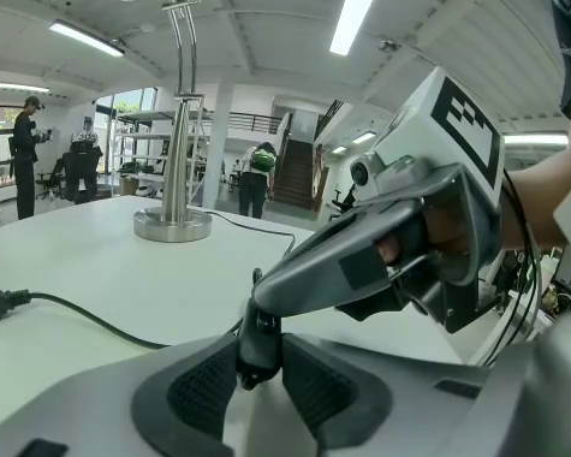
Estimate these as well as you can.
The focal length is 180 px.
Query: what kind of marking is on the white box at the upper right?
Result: a black and white square marker
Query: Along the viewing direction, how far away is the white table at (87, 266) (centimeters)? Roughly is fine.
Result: 13
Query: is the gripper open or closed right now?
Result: partly closed, around a black piece
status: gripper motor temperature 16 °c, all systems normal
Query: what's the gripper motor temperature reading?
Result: 16 °c
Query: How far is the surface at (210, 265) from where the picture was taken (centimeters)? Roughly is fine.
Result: 22
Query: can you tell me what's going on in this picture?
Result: a gripper is at a white table with a metal stand and black cables on it, in a big bright room with a few people and a staircase in the background.
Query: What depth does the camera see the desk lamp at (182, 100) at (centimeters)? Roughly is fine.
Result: 25
